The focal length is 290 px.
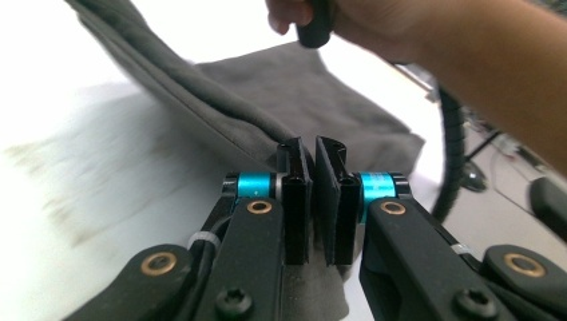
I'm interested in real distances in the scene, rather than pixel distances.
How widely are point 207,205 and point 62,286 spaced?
0.082m

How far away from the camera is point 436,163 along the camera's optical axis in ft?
1.140

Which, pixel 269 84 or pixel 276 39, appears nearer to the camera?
pixel 269 84

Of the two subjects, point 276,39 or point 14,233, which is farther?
point 276,39

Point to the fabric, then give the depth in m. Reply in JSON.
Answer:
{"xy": [294, 94], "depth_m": 0.324}

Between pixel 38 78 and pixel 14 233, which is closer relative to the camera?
pixel 14 233

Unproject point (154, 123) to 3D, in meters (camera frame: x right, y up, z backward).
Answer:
(-0.096, 0.028, -0.216)

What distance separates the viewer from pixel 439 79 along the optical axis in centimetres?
18.3

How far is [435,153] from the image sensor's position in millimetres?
366

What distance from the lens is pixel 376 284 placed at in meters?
0.075

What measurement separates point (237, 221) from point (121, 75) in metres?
0.228

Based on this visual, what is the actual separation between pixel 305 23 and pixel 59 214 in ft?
0.560

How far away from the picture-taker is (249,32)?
1.309 ft

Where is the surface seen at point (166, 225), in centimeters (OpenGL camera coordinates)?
(-6.8, -3.7, -16.7)

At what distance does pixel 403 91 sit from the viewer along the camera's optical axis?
47.3 cm

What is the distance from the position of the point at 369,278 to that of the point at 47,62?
267 mm

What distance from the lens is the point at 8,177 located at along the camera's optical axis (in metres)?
0.152

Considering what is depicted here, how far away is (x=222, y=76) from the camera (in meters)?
0.289
